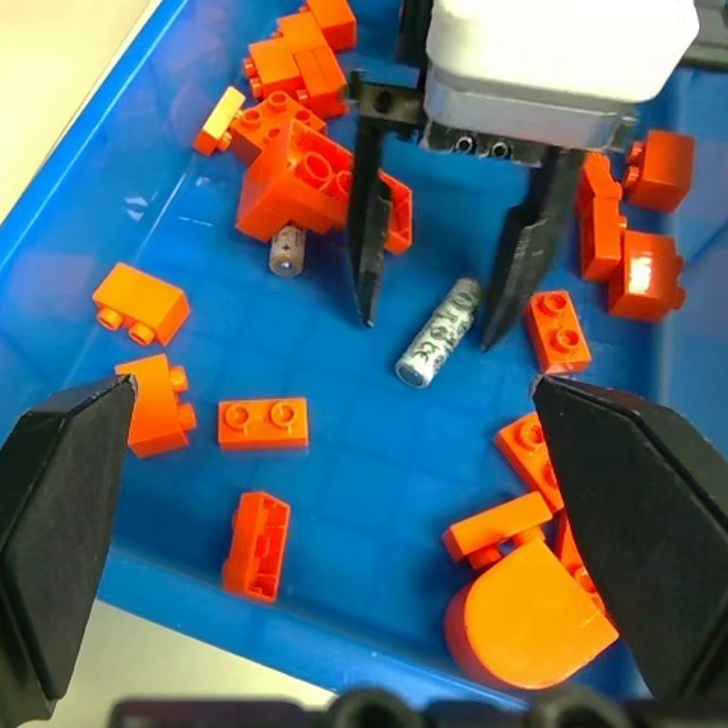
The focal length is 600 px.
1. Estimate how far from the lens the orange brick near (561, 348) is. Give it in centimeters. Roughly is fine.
20cm
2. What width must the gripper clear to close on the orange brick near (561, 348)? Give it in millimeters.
15mm
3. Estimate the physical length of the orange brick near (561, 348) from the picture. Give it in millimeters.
29mm
